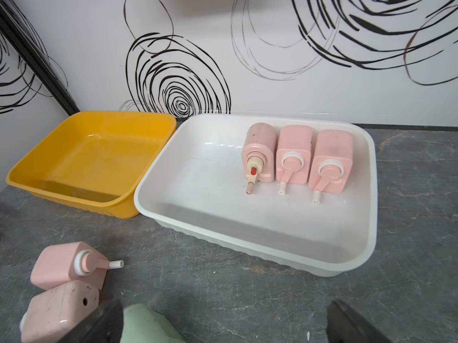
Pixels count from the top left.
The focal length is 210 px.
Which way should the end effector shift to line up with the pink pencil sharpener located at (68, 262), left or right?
Left

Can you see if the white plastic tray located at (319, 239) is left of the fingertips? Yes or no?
No

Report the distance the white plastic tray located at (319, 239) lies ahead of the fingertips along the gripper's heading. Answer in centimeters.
19.6 cm

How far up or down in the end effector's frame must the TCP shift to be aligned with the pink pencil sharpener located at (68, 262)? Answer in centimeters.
Down 12.9 cm

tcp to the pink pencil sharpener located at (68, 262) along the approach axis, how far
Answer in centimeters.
15.8 cm

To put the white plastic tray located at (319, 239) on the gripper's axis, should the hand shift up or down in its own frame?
Down

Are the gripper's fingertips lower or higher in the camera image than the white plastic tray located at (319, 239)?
Lower

